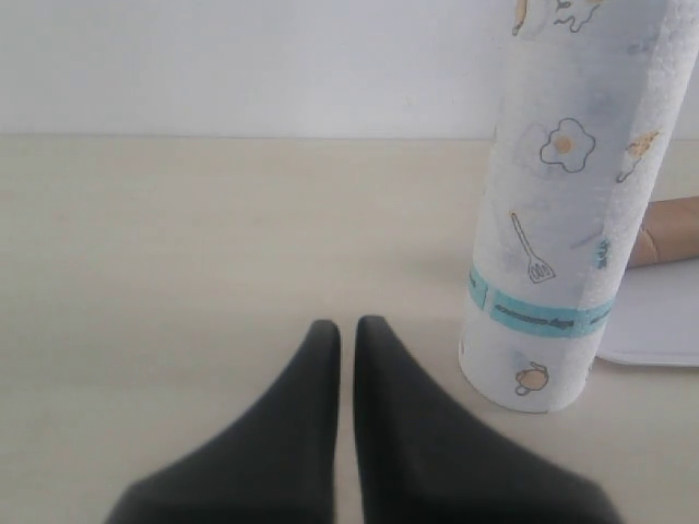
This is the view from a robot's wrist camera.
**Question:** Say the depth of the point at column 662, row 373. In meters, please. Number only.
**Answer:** 0.354

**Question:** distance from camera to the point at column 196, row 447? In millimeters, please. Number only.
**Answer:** 303

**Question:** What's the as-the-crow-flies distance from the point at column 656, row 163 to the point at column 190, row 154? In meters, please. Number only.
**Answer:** 0.510

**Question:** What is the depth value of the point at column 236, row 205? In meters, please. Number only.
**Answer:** 0.533

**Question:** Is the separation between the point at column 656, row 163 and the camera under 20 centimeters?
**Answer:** nope

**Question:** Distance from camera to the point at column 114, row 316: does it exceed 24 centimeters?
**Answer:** yep

